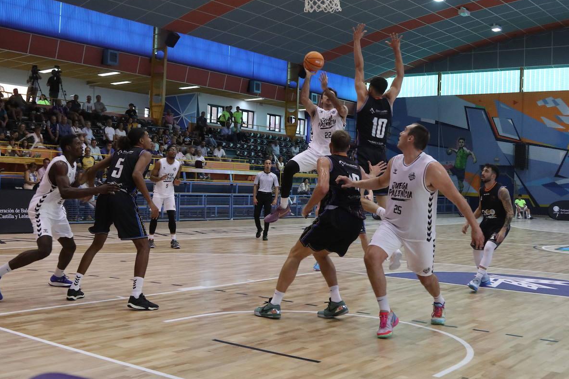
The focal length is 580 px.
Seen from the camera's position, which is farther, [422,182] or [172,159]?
[172,159]

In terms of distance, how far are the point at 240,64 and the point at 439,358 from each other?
2769 cm

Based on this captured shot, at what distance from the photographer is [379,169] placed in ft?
20.8

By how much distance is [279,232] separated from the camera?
55.8ft

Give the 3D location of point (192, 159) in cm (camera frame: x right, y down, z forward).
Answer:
(-354, -116, 2221)

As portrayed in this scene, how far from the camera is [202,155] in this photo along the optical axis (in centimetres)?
2376

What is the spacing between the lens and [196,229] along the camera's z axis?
1644 centimetres

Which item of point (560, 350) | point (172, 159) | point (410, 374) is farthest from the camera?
point (172, 159)

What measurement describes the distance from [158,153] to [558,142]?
23.1 metres

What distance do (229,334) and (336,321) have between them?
3.98ft

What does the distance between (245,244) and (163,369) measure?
9.13 meters

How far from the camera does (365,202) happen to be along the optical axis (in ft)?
20.3

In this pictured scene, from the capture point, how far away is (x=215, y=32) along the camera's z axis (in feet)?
90.1

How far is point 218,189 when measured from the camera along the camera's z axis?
68.5 ft

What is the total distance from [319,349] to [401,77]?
11.9 ft

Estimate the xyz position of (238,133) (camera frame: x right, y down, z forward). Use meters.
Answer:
(-2.29, -2.75, 28.59)

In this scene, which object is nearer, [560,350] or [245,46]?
[560,350]

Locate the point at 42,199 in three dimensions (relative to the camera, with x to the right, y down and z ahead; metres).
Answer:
(-2.57, 0.11, 6.13)

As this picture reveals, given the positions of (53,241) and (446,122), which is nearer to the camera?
(53,241)

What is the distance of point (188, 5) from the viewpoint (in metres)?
24.2

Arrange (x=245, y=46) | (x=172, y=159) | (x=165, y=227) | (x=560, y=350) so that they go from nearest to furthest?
(x=560, y=350)
(x=172, y=159)
(x=165, y=227)
(x=245, y=46)

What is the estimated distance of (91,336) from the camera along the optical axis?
4583mm

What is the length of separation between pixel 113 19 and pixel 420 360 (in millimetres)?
23926
